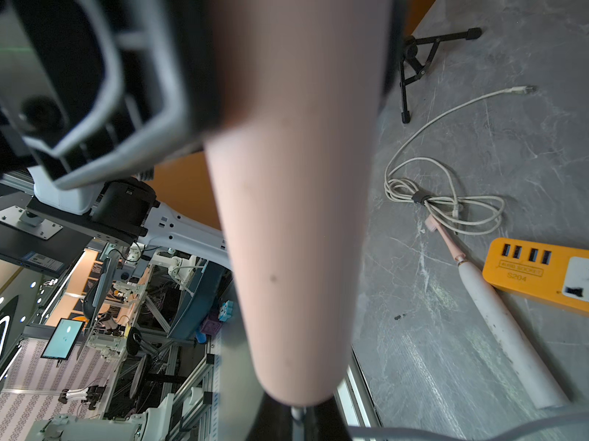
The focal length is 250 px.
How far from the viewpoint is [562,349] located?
0.737ft

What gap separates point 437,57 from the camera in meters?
0.49

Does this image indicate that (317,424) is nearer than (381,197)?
Yes

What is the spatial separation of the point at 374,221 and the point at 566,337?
0.28m

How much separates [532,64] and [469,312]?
0.33 metres

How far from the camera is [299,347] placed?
5.7 cm

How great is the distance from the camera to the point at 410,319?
0.35 meters

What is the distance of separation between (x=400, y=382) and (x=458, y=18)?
61.9 cm

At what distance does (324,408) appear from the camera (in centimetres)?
6.5

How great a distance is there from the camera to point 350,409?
1.211 ft

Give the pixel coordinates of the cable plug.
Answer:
(298, 414)

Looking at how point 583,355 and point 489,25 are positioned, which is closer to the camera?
point 583,355

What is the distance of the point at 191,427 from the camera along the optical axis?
758mm

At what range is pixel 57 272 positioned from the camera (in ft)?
1.88

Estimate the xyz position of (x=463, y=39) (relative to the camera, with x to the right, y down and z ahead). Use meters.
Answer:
(0.315, -0.316, 0.448)

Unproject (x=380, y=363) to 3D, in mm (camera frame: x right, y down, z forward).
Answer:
(124, 193, 360)

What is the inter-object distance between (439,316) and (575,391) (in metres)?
0.12

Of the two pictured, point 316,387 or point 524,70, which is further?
point 524,70
